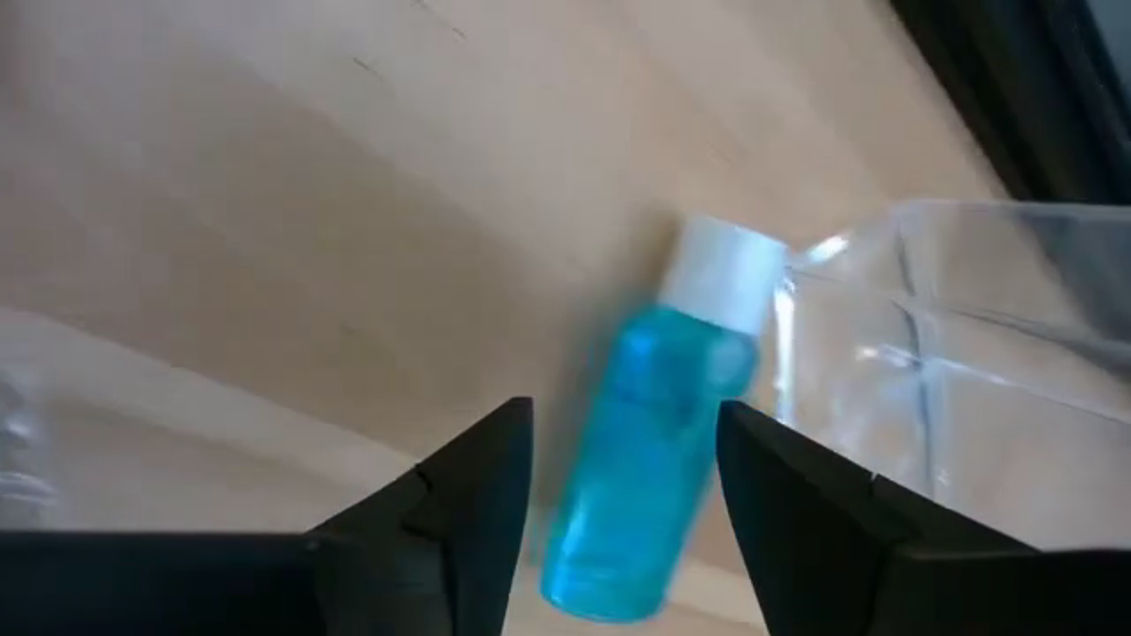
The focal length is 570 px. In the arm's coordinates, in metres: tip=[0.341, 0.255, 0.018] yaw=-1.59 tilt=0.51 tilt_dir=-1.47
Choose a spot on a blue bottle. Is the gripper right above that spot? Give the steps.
Blue bottle: pixel (652, 449)
Where the gripper would land: (608, 412)
Gap right in the picture ≈ 0.007 m
Gap up in the picture ≈ -0.007 m
Picture right, in the arm's axes = (cos(yaw), sin(yaw)) = (cos(-1.59), sin(-1.59)) = (-0.019, -1.000)
Picture up, in the arm's axes = (-sin(yaw), cos(yaw)) = (1.000, -0.019)
Move = gap right × picture right + gap up × picture up = 0.007 × (-0.019, -1.000) + (-0.007) × (1.000, -0.019) = (-0.007, -0.007) m
Target = tip + move = (0.341, 0.255) + (-0.007, -0.007) = (0.334, 0.248) m
Distance to move = √((-0.007)² + (-0.007)²) = 0.010 m
Lined up (within 0.02 m)? 0.010 < 0.02, so yes
